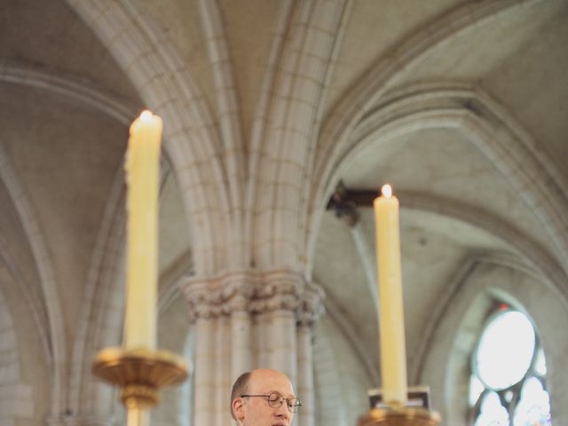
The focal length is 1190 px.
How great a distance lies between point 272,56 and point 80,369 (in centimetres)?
633

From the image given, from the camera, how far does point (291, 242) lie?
39.3 ft

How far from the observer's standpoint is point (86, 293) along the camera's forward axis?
56.0 ft

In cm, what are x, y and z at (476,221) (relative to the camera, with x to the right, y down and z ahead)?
(285, 13, 1775)

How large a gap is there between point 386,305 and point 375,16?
10514 millimetres

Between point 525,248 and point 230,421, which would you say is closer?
point 230,421

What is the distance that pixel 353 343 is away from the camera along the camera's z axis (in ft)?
67.1

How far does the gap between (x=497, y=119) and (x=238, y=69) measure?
15.2ft

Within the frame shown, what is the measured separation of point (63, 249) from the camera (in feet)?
55.9

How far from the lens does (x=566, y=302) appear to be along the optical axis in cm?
1659

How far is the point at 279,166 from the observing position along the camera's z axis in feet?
40.4

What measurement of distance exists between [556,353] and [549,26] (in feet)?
17.5

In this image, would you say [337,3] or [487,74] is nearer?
[337,3]

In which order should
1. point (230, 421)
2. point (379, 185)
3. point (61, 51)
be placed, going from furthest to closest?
point (379, 185) > point (61, 51) > point (230, 421)

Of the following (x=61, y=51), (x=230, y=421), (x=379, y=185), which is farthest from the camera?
(x=379, y=185)

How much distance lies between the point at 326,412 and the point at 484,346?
298cm

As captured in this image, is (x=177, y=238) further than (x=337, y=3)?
Yes

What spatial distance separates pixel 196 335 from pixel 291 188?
1.83 metres

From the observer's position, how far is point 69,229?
1703 centimetres

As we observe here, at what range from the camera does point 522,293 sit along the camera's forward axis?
18391 mm

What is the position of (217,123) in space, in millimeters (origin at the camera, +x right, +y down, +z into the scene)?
(-694, -937, 12547)

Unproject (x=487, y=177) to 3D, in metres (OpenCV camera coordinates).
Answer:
(2.92, -0.50, 17.14)

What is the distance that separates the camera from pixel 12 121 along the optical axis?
53.1ft
